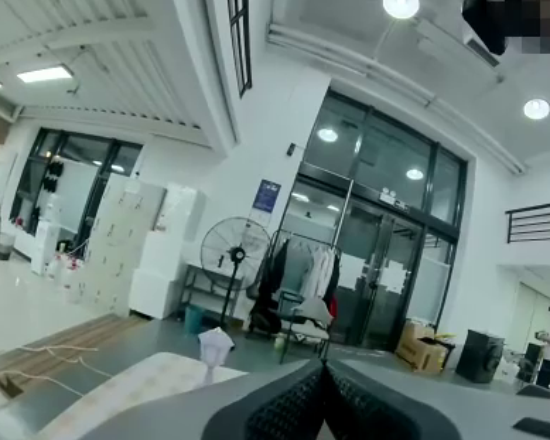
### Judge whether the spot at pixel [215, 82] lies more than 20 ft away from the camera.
No

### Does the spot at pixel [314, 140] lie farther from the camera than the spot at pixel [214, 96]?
Yes

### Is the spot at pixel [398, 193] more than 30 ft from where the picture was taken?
No

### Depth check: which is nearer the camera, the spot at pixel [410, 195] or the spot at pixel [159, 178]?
The spot at pixel [159, 178]

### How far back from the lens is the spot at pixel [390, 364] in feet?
About 8.9 ft

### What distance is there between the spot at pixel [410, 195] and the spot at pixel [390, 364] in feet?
About 11.2 ft

